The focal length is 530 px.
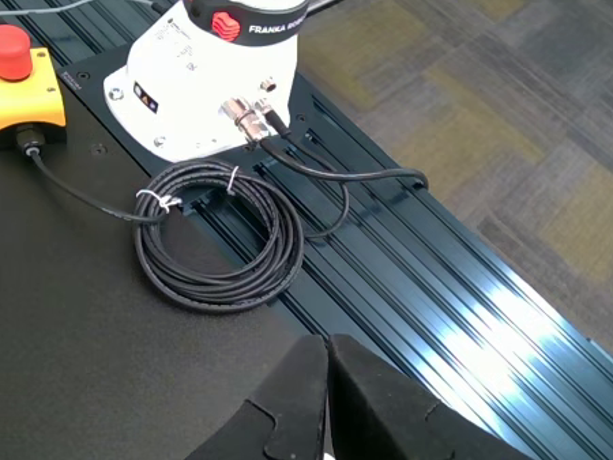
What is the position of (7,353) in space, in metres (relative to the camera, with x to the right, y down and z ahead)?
(-0.236, 0.097, 0.398)

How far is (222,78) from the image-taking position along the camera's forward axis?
0.50 m

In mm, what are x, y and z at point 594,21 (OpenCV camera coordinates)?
(1303, -945, 2537)

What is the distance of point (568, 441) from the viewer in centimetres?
49.4

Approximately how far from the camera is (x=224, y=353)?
1.479ft

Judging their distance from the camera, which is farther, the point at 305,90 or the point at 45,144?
the point at 305,90

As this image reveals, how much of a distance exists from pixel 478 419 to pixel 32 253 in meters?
0.43

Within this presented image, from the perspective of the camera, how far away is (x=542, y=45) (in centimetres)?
229.3

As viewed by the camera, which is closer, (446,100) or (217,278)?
(217,278)

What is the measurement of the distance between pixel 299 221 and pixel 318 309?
85 mm

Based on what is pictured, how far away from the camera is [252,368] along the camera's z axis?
45.1cm

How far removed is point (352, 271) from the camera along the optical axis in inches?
20.91

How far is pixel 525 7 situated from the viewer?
7.953ft

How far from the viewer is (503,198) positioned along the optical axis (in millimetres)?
1713

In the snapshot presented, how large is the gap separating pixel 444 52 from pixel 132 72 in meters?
1.75

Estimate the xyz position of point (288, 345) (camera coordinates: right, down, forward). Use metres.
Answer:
(-0.017, 0.103, 0.472)

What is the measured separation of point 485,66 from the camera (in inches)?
82.20

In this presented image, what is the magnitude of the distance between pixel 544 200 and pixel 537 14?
1.10 meters

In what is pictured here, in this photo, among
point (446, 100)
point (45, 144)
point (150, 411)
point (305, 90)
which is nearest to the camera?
point (150, 411)

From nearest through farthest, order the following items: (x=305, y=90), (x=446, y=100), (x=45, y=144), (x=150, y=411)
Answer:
(x=150, y=411), (x=45, y=144), (x=305, y=90), (x=446, y=100)

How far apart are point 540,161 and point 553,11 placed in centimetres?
100.7

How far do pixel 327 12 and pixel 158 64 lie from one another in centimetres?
163.0
